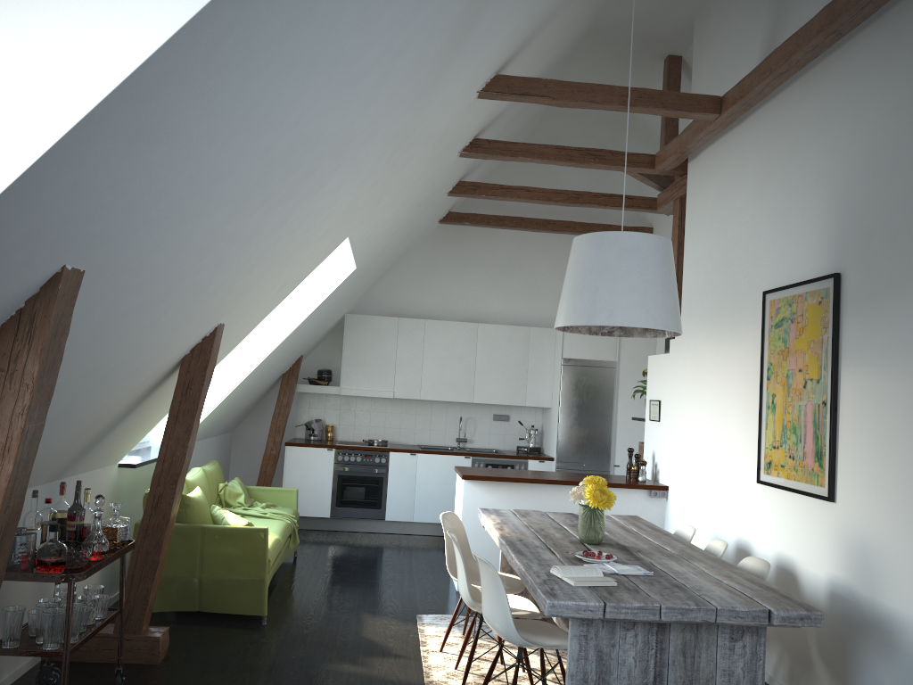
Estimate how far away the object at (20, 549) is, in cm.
326.3
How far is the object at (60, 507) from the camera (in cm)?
377.4
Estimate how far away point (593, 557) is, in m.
3.865
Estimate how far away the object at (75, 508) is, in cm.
369.3
